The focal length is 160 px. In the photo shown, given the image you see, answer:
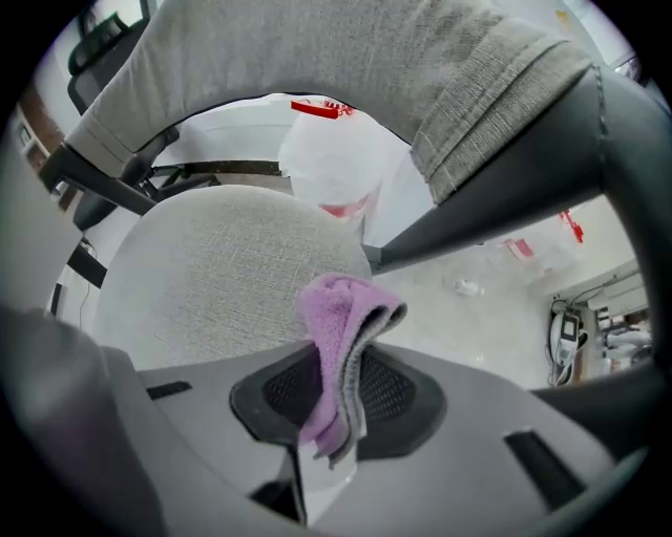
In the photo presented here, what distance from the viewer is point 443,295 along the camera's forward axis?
0.603 m

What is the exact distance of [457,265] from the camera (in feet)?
2.147

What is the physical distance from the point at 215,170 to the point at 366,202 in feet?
3.362

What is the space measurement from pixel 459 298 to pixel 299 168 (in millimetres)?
790

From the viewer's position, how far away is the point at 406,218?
0.499 m

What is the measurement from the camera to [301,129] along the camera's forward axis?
0.286 m

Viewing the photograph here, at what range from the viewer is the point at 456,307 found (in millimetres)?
587

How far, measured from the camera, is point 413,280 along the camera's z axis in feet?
2.064

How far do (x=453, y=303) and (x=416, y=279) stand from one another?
0.205 meters

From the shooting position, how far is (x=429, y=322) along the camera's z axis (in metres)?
0.564

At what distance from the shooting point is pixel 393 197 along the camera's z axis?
0.433 meters

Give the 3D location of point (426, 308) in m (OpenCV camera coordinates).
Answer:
(0.358, 0.183, 0.584)

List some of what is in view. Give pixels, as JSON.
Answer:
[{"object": "cloth", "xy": [341, 325]}, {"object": "seat", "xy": [221, 274]}]

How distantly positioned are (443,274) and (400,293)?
237 mm

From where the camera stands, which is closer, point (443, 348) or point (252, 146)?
point (443, 348)

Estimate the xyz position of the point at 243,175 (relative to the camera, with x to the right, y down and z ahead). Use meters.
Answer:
(-0.591, -0.545, 0.806)

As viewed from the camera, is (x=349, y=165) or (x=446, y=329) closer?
(x=349, y=165)

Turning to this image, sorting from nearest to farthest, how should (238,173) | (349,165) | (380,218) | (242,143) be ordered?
(349,165) → (380,218) → (242,143) → (238,173)
